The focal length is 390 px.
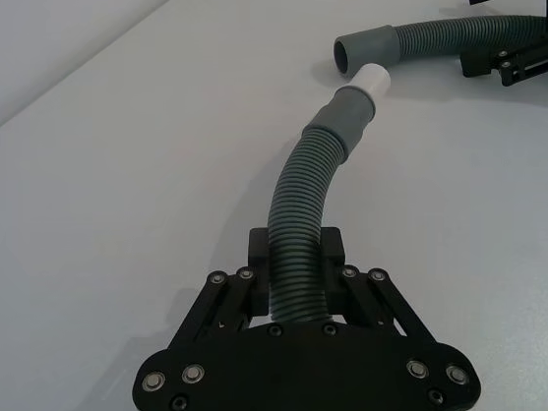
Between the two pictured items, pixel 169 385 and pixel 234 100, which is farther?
pixel 234 100

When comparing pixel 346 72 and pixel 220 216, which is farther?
pixel 346 72

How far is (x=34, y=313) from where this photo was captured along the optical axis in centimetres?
19.4

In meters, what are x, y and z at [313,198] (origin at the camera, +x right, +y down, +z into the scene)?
(0.017, -0.003, 0.170)

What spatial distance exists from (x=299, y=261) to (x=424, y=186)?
11.2 centimetres

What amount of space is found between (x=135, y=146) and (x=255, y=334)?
7.07 inches

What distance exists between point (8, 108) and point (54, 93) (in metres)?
0.044

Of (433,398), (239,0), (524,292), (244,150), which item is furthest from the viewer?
(239,0)

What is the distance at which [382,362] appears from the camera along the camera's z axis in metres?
0.100

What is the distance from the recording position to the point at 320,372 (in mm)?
98

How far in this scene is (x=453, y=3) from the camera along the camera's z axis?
13.65 inches

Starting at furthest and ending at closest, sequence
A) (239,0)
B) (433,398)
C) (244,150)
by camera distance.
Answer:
(239,0) → (244,150) → (433,398)

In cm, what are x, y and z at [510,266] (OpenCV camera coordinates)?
(12.5, 3.2, 20.2)

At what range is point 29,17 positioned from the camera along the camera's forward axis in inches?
11.09

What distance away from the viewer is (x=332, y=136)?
0.605 feet

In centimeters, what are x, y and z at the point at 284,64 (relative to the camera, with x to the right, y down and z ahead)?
(0.8, -10.6, 28.7)

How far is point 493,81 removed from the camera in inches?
11.24

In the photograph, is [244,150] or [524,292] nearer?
[524,292]

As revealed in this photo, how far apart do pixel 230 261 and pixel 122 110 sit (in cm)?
14.0

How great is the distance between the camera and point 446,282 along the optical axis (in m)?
0.195

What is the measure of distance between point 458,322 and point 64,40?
0.345 meters

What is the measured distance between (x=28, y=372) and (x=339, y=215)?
0.551 feet

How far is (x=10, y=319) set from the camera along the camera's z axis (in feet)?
0.637
